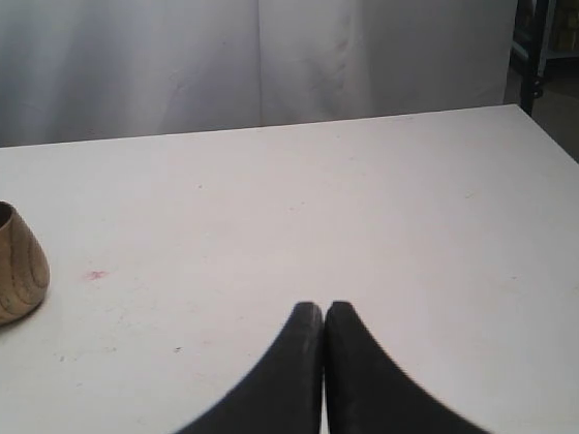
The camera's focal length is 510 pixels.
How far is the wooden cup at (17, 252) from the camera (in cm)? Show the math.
True size ≈ 8.1 cm
Edge pixels: (17, 214), (17, 318)
Size in pixels = 318 − 214 = 104 px
Depth = focal length × true size ÷ size in pixels = 510 × 8.1 ÷ 104 = 39.7 cm
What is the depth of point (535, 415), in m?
0.31
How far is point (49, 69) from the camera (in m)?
0.84
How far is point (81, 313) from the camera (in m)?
0.41
